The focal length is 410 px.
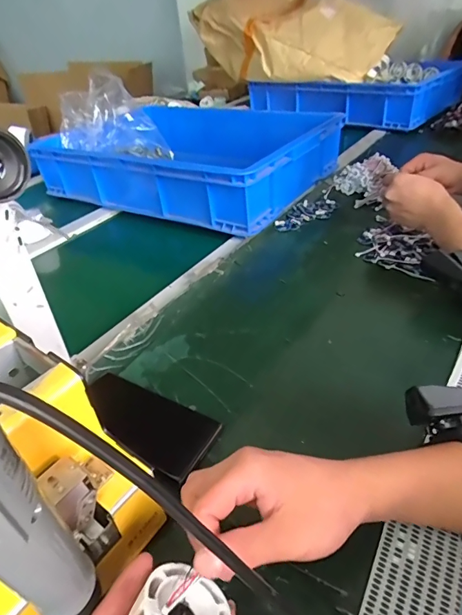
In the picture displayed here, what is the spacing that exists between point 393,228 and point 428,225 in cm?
9.6

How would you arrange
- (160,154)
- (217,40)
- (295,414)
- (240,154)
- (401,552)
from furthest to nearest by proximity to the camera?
(217,40) → (240,154) → (160,154) → (295,414) → (401,552)

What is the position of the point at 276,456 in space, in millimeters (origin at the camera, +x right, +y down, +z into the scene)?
(30, 100, 276)

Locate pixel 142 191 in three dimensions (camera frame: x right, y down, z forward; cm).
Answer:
(-17.8, -23.2, 82.8)

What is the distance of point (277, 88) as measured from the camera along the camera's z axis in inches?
54.12

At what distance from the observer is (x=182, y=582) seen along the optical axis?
24.7 cm

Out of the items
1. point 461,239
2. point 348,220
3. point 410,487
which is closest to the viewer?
point 410,487

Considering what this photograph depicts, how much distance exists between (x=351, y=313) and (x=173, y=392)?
259mm

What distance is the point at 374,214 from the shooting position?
80.6 centimetres

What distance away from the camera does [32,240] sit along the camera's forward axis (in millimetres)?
794

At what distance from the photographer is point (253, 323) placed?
1.781 ft

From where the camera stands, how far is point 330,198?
0.840 metres

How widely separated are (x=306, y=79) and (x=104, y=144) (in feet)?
2.441

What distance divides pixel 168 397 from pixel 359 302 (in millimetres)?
296

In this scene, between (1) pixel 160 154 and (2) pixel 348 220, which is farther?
(1) pixel 160 154

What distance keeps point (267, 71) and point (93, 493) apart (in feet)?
4.611

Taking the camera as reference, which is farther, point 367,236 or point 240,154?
point 240,154

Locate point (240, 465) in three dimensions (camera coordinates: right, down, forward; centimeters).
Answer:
(0.6, 10.3, 27.0)

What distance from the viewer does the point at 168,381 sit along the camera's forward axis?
473 millimetres

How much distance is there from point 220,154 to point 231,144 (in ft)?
0.208

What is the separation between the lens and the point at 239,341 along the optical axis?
518mm

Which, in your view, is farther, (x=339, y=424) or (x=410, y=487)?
(x=339, y=424)

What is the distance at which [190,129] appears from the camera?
114.2cm
